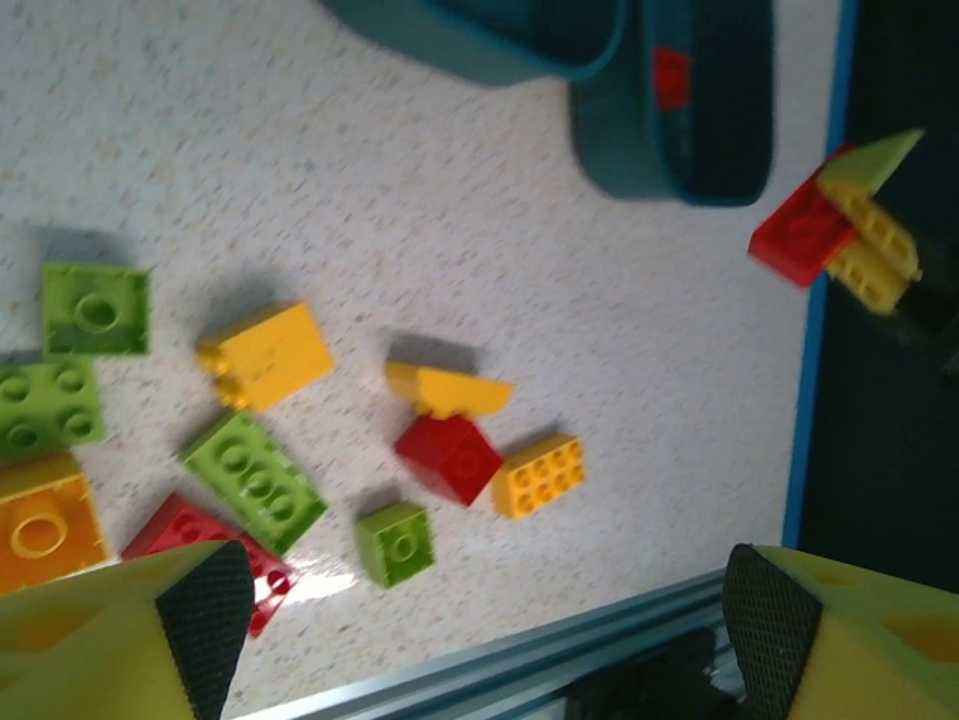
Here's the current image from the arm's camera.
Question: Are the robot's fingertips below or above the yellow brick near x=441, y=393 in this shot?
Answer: below

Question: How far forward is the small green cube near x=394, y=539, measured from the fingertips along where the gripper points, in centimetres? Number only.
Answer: 14.8

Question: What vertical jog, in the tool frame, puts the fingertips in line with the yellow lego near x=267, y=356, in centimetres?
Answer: down 3.1

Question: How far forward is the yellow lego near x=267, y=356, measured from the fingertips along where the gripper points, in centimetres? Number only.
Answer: 13.6

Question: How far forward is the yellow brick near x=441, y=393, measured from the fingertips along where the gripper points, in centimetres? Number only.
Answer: 18.0

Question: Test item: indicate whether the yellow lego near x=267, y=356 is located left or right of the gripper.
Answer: left

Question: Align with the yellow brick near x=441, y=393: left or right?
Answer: left

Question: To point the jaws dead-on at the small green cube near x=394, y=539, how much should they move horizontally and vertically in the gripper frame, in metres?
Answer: left 0.046; down 0.137

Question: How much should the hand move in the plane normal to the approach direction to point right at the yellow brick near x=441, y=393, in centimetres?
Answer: left 2.3; down 7.2

